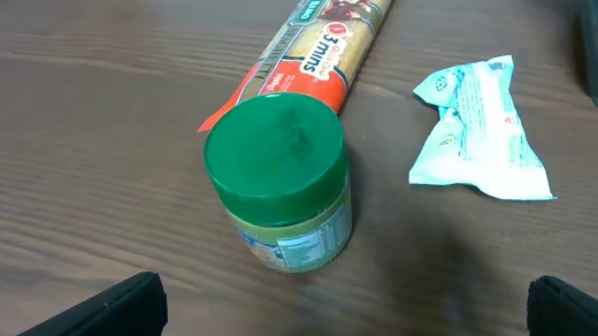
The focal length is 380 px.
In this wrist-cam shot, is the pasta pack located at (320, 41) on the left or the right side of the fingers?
left
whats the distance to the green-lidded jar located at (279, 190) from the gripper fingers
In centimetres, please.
about 7.0cm
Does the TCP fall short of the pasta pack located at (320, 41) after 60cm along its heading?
no
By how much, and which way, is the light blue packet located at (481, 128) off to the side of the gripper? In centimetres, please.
right 8.3cm
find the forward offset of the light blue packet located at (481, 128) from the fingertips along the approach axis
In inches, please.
about 5.6in
